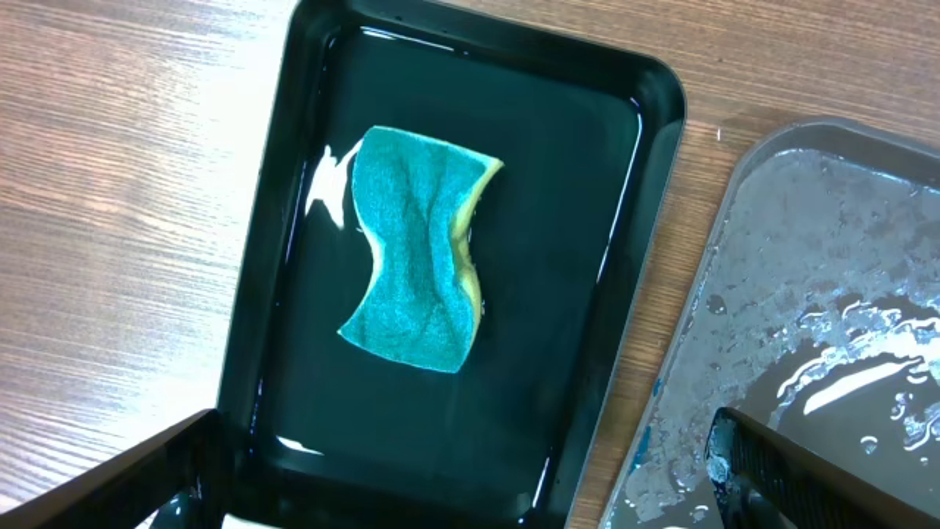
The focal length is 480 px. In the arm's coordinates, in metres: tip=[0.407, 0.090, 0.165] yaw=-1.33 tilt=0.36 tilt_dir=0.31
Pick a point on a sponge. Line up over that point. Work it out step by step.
Sponge: at (422, 177)
Where the gripper would land: (476, 306)
Gap right in the image ~ -0.027 m
Gap up in the image ~ 0.063 m
Image right, in the arm's axes = (cos(yaw), sin(yaw)) = (cos(-1.33), sin(-1.33)) = (0.238, -0.971)
Image up, in the arm's axes = (-sin(yaw), cos(yaw)) = (0.971, 0.238)
Move = gap right * image right + gap up * image up = -0.027 * (0.238, -0.971) + 0.063 * (0.971, 0.238) = (0.055, 0.041) m
Target = tip + move = (0.407, 0.090) + (0.055, 0.041) = (0.462, 0.131) m
Distance to move = sqrt(0.055**2 + 0.041**2) = 0.069 m
Lined up already (within 0.02 m)? 0.069 >= 0.02, so no
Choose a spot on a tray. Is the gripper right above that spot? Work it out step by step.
Tray: at (384, 443)
Where the gripper would land: (476, 306)
Gap right in the image ~ -0.053 m
Gap up in the image ~ -0.087 m
Image right, in the arm's axes = (cos(yaw), sin(yaw)) = (cos(-1.33), sin(-1.33)) = (0.238, -0.971)
Image up, in the arm's axes = (-sin(yaw), cos(yaw)) = (0.971, 0.238)
Move = gap right * image right + gap up * image up = -0.053 * (0.238, -0.971) + (-0.087) * (0.971, 0.238) = (-0.097, 0.031) m
Target = tip + move = (0.407, 0.090) + (-0.097, 0.031) = (0.310, 0.121) m
Distance to move = sqrt((-0.097)**2 + 0.031**2) = 0.102 m
Lined up (within 0.02 m)? 0.102 >= 0.02, so no
